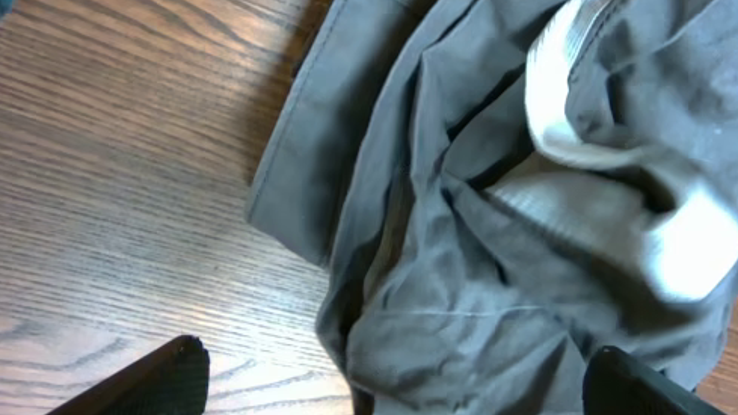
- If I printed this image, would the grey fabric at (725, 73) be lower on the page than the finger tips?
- no
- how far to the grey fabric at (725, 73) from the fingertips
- 0.210 m
